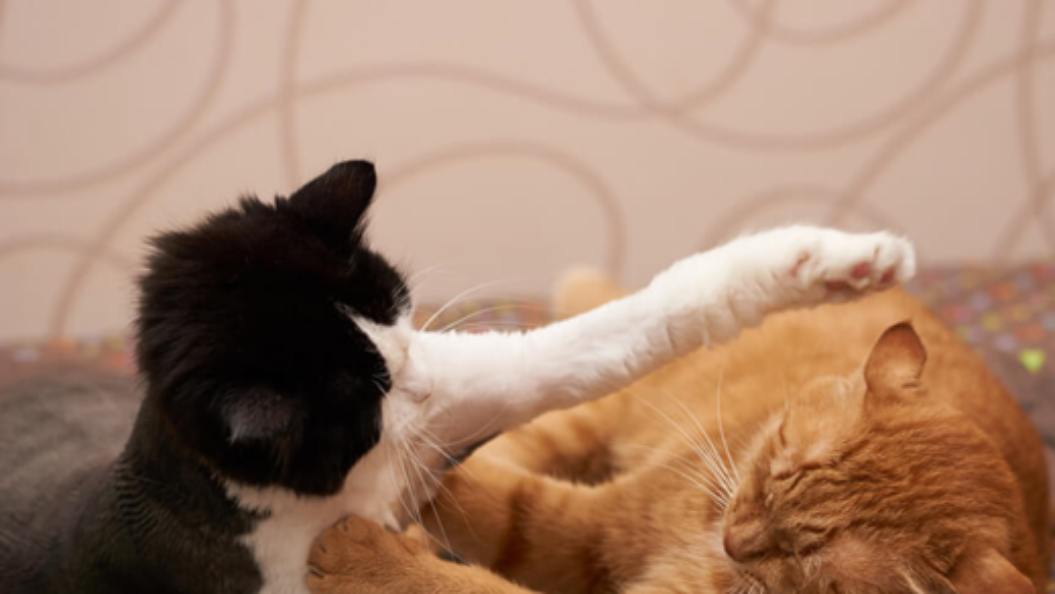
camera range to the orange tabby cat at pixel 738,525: 50 cm
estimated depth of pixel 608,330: 50 cm
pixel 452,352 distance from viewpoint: 49 cm
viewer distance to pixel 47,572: 49 cm
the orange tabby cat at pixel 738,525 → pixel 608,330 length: 9 cm
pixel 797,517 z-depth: 49 cm
